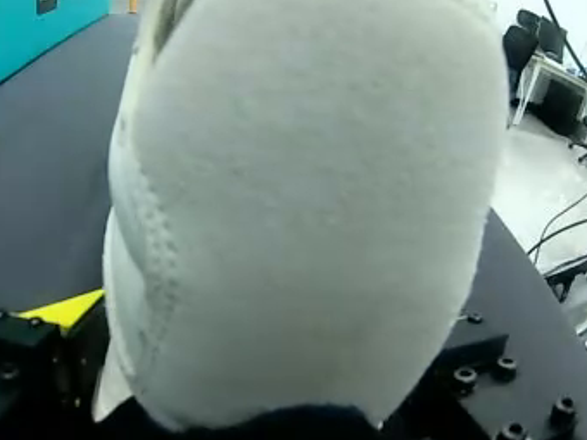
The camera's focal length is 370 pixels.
What's the distance to the spot at <100, 99> from the camera position (inches)? Number only. -> 9.7
Is the spot at <537, 209> nearer the camera than the spot at <170, 118>, or is it the reverse? -> spot at <170, 118>
Who's farther from the camera here, the spot at <546, 135> or the spot at <221, 176>? -> spot at <546, 135>
